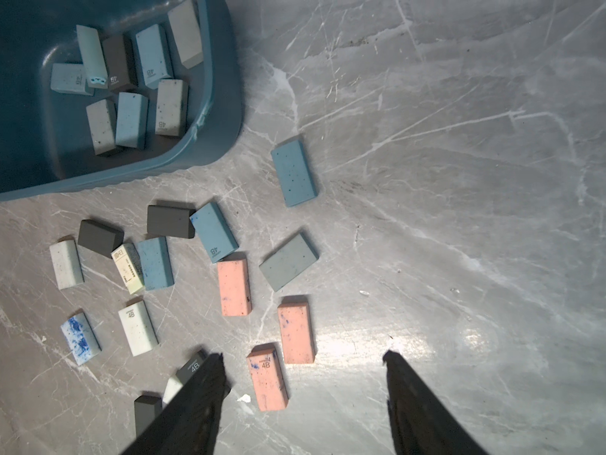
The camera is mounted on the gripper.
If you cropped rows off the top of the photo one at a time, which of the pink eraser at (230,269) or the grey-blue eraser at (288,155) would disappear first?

the grey-blue eraser

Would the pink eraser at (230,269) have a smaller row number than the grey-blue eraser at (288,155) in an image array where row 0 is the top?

no

